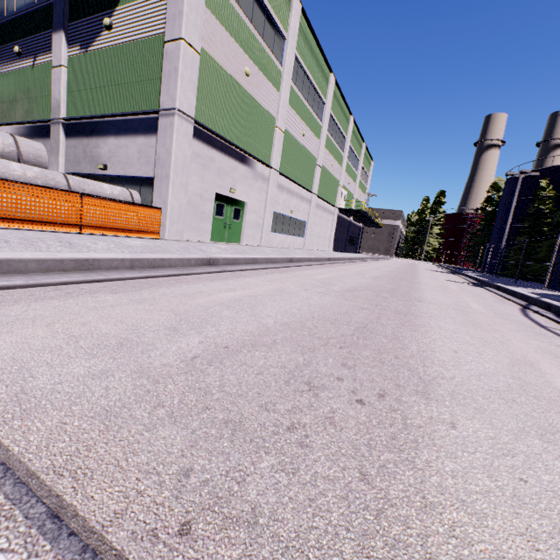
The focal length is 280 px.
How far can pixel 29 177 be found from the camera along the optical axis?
8.38 metres

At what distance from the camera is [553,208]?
1094 inches

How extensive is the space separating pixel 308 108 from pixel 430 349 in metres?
23.1

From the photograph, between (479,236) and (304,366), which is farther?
(479,236)

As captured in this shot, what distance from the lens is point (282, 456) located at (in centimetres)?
122

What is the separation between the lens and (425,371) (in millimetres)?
2363

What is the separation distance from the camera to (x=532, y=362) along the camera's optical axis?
3.01 m

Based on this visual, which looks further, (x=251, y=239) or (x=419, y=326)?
(x=251, y=239)

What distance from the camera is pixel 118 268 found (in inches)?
171

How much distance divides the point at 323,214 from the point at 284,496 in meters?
29.7

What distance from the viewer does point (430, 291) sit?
8188mm

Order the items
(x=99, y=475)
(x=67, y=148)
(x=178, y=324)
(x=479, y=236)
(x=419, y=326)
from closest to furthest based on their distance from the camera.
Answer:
(x=99, y=475) → (x=178, y=324) → (x=419, y=326) → (x=67, y=148) → (x=479, y=236)

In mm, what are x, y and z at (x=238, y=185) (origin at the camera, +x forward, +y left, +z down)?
(15594, 2315, -5239)

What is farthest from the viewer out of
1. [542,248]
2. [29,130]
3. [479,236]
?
[479,236]

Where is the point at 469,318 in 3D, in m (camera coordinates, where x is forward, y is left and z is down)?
(5.02, -3.39, 0.68)

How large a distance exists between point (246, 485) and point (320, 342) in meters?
1.72

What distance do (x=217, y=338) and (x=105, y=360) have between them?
86 centimetres

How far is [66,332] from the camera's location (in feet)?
6.90

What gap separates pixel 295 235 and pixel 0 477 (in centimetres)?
2359

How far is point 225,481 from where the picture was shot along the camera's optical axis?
1058 mm

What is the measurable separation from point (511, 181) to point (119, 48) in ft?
138

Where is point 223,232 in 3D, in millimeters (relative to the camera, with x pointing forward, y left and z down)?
(15516, 3127, -2643)

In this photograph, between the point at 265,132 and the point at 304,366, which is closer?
the point at 304,366
